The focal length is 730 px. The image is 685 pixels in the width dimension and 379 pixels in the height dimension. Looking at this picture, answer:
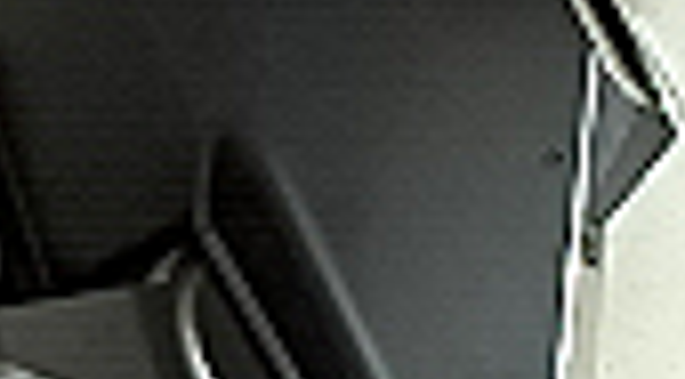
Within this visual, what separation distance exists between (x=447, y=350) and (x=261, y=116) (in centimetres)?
17.1

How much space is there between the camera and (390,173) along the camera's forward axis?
405 mm

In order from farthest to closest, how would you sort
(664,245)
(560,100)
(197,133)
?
(664,245) → (197,133) → (560,100)

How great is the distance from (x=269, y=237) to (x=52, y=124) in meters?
0.22

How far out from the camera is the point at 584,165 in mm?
368

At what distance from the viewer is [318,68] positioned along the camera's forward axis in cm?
41.4

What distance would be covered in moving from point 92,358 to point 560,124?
10.01 inches

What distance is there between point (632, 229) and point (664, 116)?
0.901 feet

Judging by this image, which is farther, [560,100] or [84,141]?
[84,141]

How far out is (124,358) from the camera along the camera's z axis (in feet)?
1.18

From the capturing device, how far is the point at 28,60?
1.803 ft

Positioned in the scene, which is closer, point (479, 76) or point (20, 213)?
point (479, 76)

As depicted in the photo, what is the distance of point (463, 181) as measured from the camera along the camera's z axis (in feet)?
1.28

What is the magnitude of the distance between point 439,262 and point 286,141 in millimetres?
112

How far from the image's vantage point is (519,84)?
374mm

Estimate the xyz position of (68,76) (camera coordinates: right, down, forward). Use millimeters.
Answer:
(-200, -83, 534)

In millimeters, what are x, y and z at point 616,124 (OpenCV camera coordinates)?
(141, -33, 370)

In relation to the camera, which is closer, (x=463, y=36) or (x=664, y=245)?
(x=463, y=36)

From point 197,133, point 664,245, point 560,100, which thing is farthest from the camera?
point 664,245

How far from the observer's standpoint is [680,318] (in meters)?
0.68

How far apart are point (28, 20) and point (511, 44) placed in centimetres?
37.2

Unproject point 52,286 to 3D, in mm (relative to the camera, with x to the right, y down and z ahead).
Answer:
(-214, 71, 549)

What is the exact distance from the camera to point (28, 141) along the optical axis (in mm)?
555
